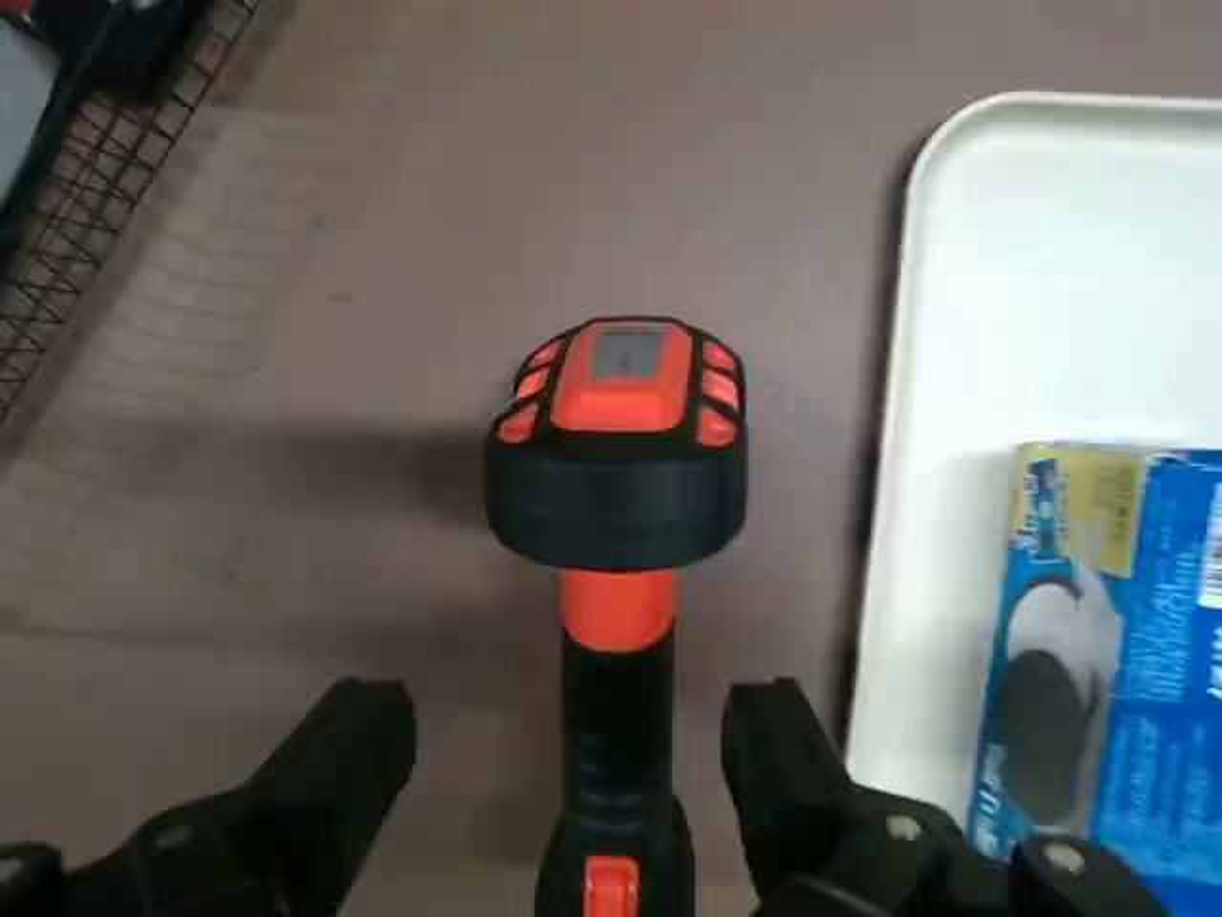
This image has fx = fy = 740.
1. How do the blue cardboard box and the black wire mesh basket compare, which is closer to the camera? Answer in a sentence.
In this photo, of the blue cardboard box and the black wire mesh basket, the one closer to the camera is the blue cardboard box.
